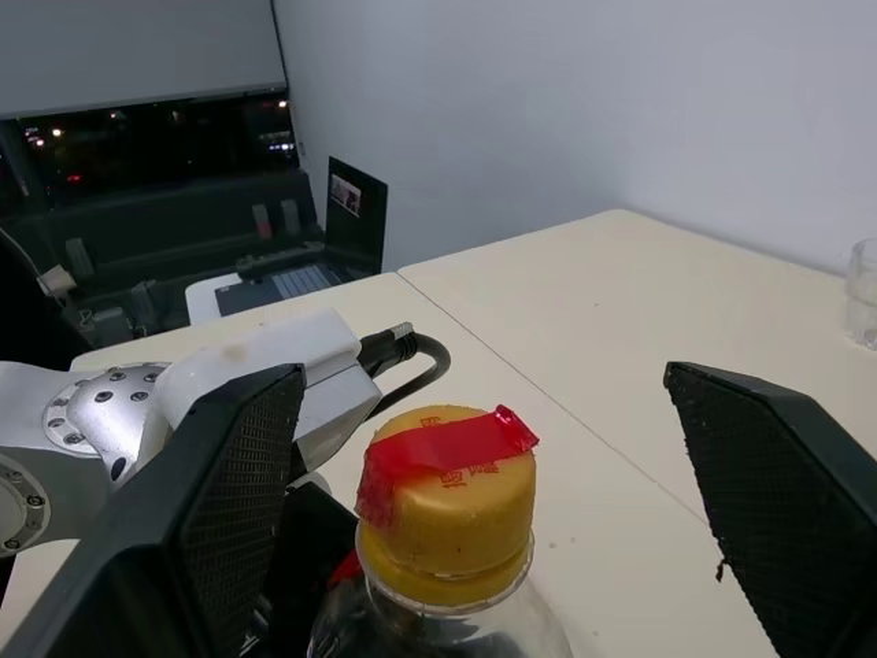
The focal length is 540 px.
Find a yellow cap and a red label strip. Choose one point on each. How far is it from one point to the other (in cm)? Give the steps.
Yellow cap: pixel (455, 549), depth ≈ 8.2 cm
Red label strip: pixel (406, 455), depth ≈ 8.8 cm
Difference in the image plane ≈ 1.5 cm
Depth difference = 8.8 - 8.2 = 0.6 cm
Total distance = √(difference in the image plane² + depth difference²) = √(1.5² + 0.6²) = 1.6 cm
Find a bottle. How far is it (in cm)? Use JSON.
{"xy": [443, 588], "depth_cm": 8.5}
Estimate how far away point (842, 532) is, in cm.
6.1
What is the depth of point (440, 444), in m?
0.09
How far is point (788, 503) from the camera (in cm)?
6.9
